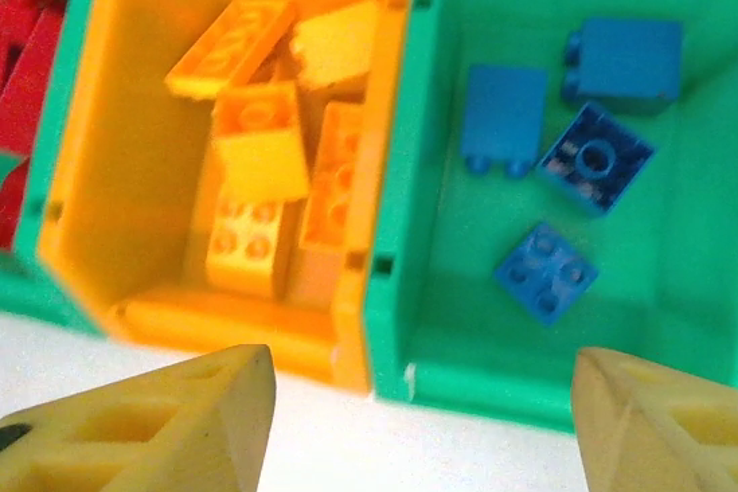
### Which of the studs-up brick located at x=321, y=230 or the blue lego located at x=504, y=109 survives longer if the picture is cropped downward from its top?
The studs-up brick

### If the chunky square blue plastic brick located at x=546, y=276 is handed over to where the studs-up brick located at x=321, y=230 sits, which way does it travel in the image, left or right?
Left

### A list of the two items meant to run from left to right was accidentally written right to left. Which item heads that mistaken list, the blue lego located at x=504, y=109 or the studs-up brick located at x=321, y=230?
The blue lego

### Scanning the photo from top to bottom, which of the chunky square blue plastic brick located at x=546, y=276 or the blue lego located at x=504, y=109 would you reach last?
The chunky square blue plastic brick

